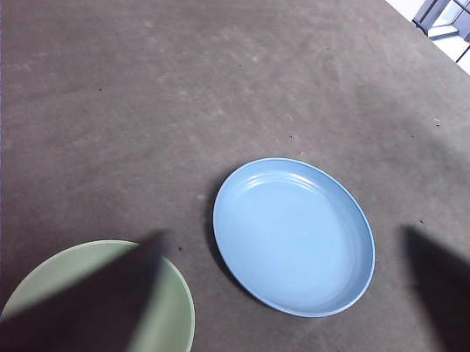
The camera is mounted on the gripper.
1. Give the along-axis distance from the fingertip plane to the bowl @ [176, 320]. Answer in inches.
6.4 in
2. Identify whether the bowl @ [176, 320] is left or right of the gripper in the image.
left
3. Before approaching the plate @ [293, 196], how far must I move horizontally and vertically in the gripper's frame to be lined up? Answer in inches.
0.3 in right; 6.8 in down
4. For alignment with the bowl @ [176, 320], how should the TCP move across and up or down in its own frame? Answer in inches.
3.8 in left; 7.6 in down
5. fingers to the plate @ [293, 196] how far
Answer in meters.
0.392 m
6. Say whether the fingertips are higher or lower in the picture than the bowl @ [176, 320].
higher
